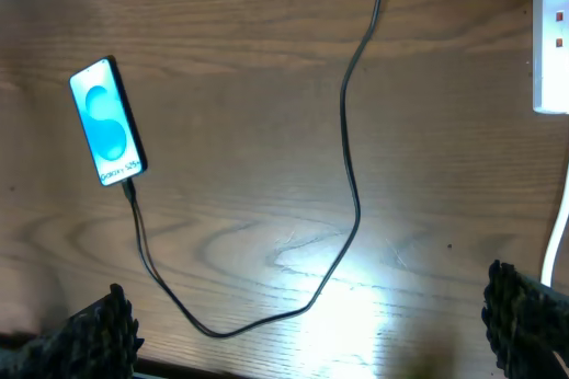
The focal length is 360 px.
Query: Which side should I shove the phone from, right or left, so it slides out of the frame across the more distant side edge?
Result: Left.
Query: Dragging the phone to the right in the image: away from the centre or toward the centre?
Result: Toward the centre.
